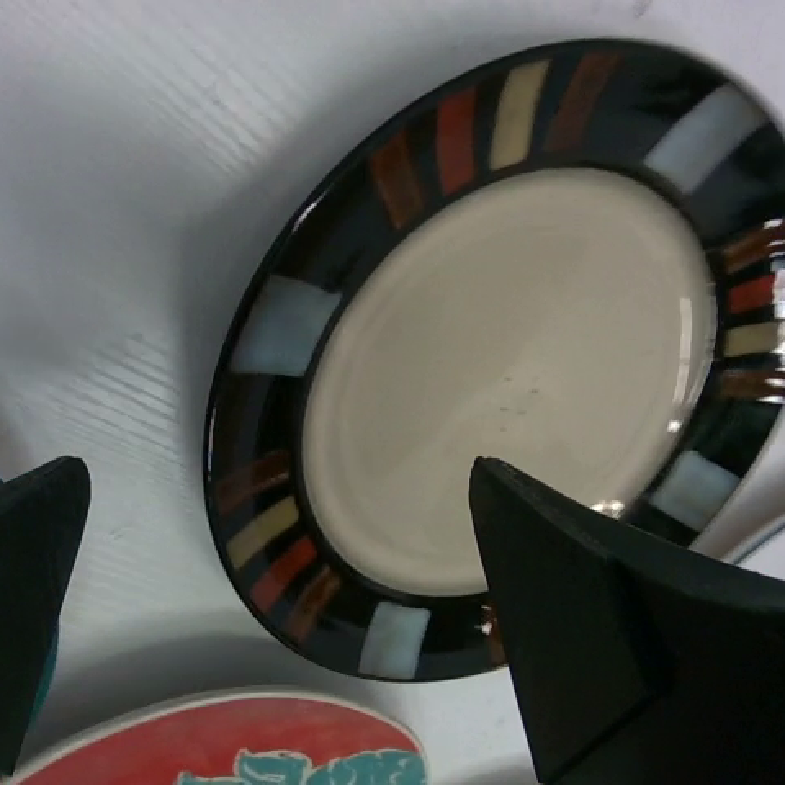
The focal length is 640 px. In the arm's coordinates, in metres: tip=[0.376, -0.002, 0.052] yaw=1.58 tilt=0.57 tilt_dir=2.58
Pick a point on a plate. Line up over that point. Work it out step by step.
Plate: pixel (244, 736)
Going straight down, the gripper lands at: (246, 421)
Error right in the picture ≈ -0.003 m
Error up in the picture ≈ -0.139 m
Picture right, in the arm's axes = (cos(yaw), sin(yaw)) = (cos(1.58), sin(1.58)) = (-0.009, 1.000)
Picture up, in the arm's axes = (-sin(yaw), cos(yaw)) = (-1.000, -0.009)
Move = error right × picture right + error up × picture up = -0.003 × (-0.009, 1.000) + (-0.139) × (-1.000, -0.009) = (0.139, -0.002) m
Target = tip + move = (0.376, -0.002) + (0.139, -0.002) = (0.515, -0.004) m
Length of the move = √(0.139² + (-0.002)²) = 0.139 m
Lined up before moving (within 0.02 m)? 0.139 ≥ 0.02, so no
